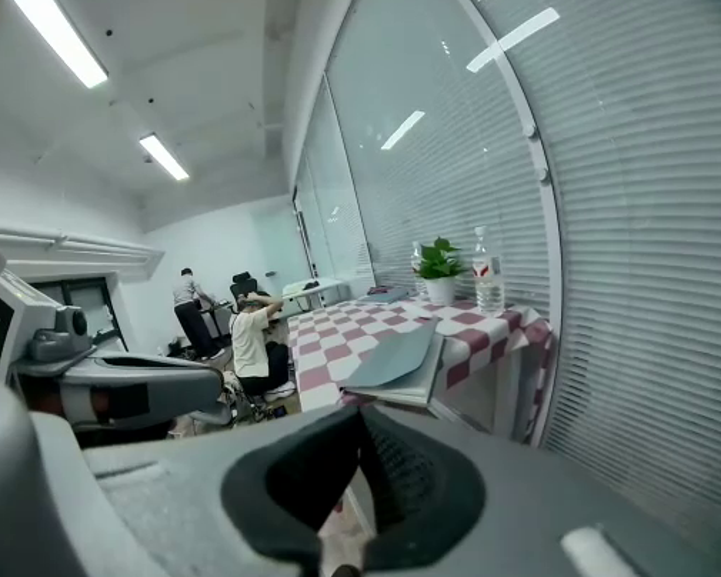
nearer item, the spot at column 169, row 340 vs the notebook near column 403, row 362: the notebook near column 403, row 362
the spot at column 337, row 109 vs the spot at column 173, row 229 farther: the spot at column 173, row 229
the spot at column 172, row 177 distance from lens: 3.24 metres
